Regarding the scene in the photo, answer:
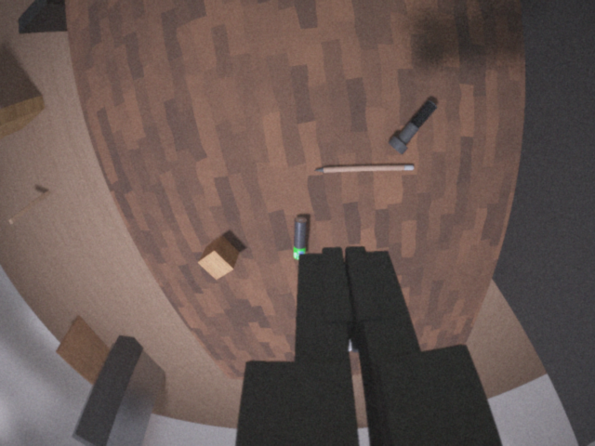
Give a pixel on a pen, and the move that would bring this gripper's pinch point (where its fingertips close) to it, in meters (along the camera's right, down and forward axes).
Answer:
[365,168], offset (0.070, -0.087, 0.231)

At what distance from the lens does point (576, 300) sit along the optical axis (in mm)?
352

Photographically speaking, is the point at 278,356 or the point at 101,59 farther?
the point at 278,356

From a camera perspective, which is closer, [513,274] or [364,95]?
[364,95]

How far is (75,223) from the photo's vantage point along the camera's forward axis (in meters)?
1.485

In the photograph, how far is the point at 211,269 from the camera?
0.394 m

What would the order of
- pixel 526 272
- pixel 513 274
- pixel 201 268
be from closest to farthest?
pixel 201 268, pixel 526 272, pixel 513 274

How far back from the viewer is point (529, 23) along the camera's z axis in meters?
0.336

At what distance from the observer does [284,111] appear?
12.09 inches

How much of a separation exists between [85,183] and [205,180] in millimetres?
1565

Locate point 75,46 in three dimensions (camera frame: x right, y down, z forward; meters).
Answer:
(-0.356, -0.271, 0.250)

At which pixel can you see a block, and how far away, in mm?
[218,257], 380 mm

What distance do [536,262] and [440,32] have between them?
666 mm

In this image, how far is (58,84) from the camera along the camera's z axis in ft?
3.214

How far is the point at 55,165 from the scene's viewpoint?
1.255 metres

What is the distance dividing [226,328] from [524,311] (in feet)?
2.787

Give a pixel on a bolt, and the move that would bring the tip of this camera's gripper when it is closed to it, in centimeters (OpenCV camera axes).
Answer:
(412, 127), offset (11.9, -13.2, 18.6)

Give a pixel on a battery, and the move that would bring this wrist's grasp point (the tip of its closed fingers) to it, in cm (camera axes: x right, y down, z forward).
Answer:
[299,236], offset (-1.4, 0.3, 27.9)

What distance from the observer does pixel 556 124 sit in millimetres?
375

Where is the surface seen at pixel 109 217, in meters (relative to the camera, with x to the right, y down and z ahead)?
(-1.222, -0.032, 1.434)

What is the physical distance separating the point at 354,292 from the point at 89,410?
280.8 centimetres
